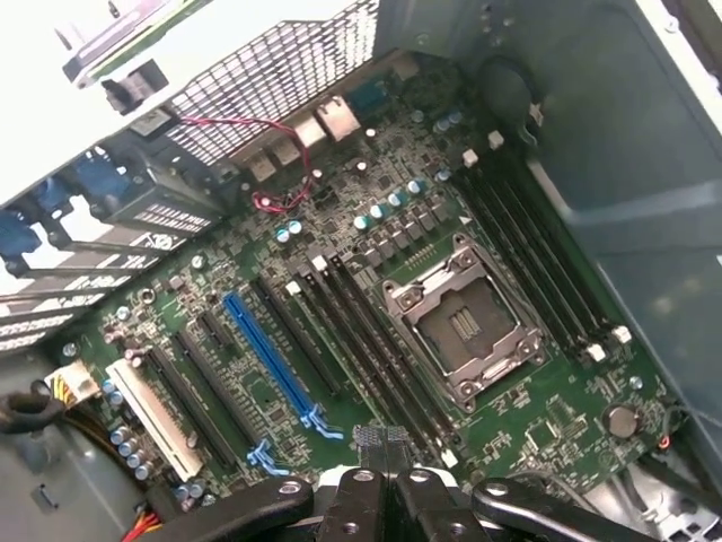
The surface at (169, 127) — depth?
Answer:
around 6.4 inches
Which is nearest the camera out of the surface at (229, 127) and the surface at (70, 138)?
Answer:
the surface at (70, 138)
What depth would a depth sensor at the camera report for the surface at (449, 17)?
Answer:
around 8.1 inches
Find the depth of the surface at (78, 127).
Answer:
around 5.5 inches
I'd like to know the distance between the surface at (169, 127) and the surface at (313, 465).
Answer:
around 9.0 inches
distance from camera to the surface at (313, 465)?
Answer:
around 11.6 inches
